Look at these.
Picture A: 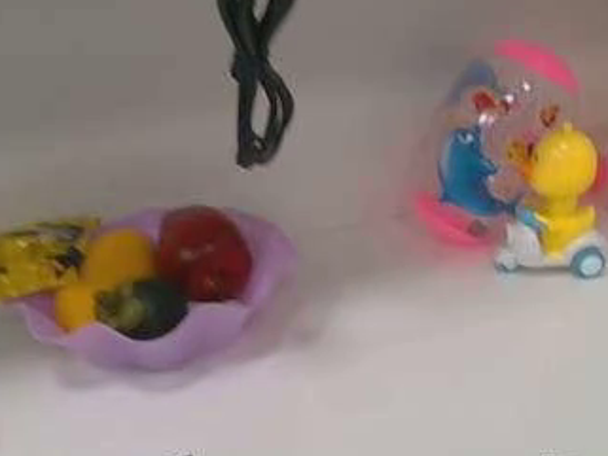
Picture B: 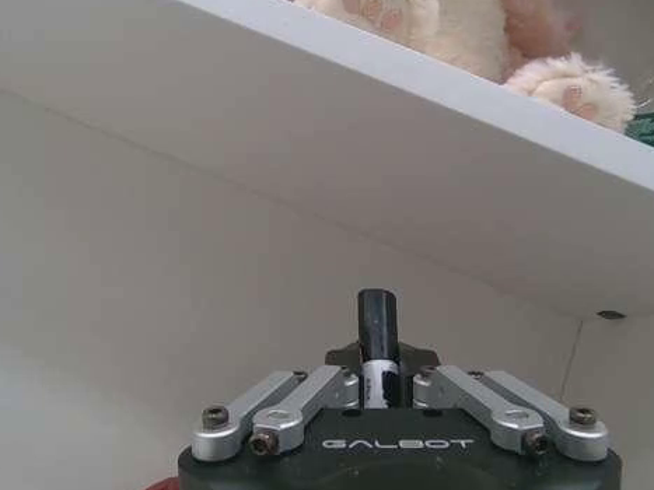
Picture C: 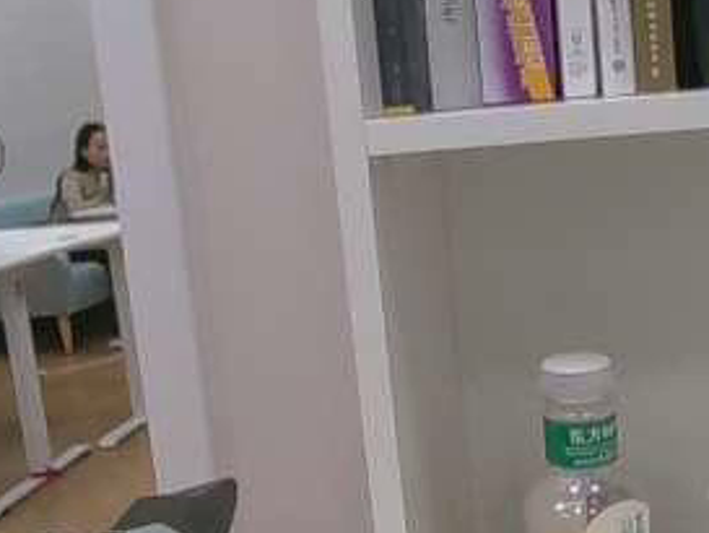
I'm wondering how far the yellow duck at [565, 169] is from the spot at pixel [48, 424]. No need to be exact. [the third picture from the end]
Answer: Looks like 417 mm.
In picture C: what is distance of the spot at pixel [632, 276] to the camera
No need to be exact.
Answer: Its depth is about 732 mm.
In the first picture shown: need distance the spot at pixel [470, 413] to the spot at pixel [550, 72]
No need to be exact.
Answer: Around 311 mm, point to point.
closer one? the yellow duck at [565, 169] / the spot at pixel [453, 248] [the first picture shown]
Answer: The yellow duck at [565, 169], it seems.
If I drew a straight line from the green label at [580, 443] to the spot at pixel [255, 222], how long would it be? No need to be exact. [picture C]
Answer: Roughly 346 mm in a straight line.
